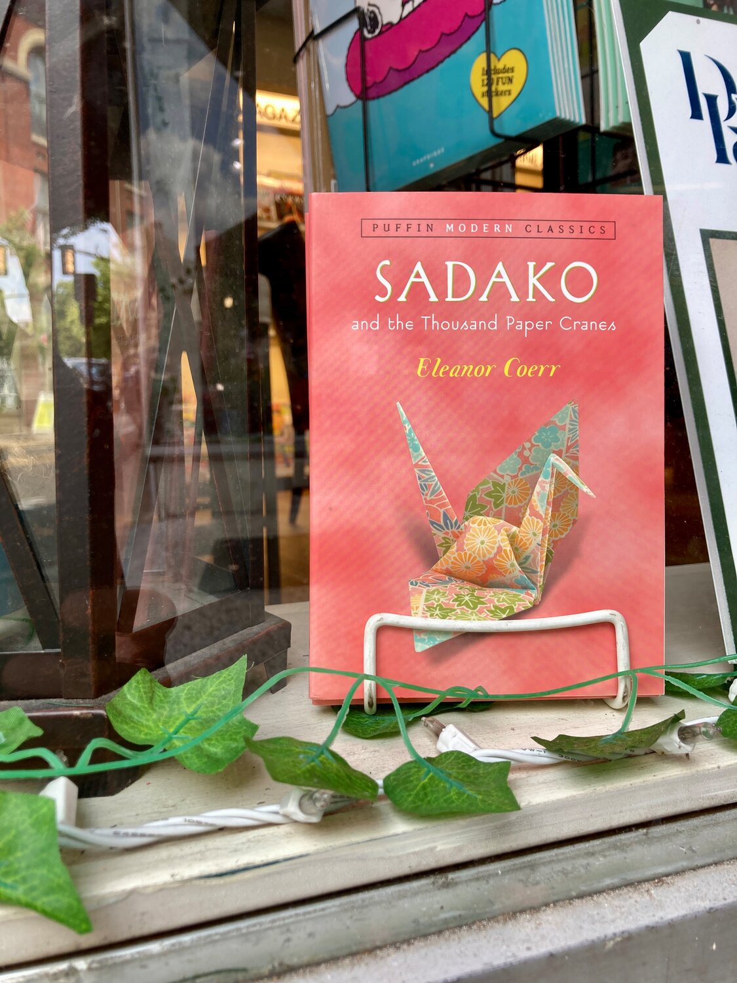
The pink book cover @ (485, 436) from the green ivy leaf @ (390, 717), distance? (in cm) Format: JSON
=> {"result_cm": 11.4}
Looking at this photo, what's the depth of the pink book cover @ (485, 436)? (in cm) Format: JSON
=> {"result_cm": 35.0}
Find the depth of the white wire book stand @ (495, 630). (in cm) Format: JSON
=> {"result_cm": 34.7}
